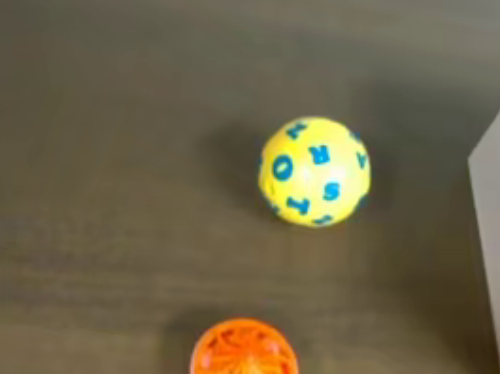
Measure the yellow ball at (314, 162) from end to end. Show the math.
Real span ≈ 6.1 cm
Edges: (314, 118), (314, 225)
Apparent span = 225 - 118 = 107 px
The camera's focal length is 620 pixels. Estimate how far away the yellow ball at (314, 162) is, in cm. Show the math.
Distance = focal length · real span / apparent span = 620 · 6.1 / 107 = 35.3 cm
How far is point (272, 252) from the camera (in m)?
0.366
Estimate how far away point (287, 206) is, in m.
0.345
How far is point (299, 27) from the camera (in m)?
0.509
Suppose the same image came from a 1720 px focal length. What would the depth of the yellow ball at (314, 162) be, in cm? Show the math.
Distance = focal length · real span / apparent span = 1720 · 6.1 / 107 = 98.1 cm
